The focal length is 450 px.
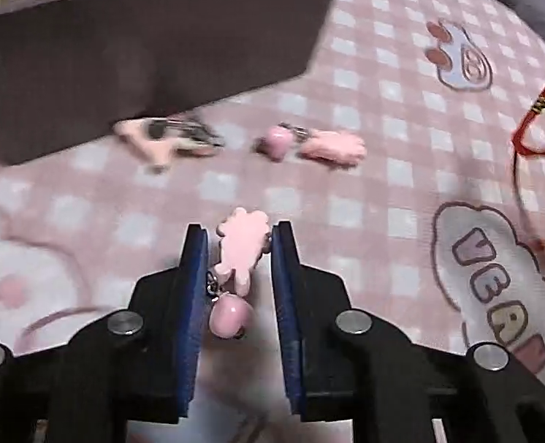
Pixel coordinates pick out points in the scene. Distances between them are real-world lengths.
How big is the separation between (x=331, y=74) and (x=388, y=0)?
0.089 m

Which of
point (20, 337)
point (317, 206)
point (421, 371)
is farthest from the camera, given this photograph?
point (317, 206)

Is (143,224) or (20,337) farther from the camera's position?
(143,224)

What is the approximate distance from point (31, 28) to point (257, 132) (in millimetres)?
98

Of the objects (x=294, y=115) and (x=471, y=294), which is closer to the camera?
(x=471, y=294)

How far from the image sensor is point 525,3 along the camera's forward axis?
2.002 feet

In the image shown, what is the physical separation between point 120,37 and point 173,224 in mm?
64

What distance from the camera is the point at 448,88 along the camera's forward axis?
0.220 metres

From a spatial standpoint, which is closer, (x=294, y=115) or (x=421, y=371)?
(x=421, y=371)

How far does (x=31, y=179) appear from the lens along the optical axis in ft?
0.476

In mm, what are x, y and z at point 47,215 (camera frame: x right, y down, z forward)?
(-76, 1, 141)

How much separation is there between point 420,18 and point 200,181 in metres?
0.180

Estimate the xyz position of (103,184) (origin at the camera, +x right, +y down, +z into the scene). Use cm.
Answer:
(-5.9, -1.2, 15.1)

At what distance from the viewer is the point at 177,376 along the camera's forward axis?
0.075 metres

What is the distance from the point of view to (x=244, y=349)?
138 millimetres

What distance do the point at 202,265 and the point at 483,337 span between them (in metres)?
0.114

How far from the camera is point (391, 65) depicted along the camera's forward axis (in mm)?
218

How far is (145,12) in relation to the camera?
0.393 feet

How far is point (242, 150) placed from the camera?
0.172 m

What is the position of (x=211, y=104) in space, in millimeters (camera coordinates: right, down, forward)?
(-25, -48, 180)

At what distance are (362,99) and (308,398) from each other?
157 millimetres

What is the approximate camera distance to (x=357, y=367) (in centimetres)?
7.8

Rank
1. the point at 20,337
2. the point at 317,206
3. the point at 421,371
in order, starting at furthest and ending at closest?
the point at 317,206, the point at 20,337, the point at 421,371
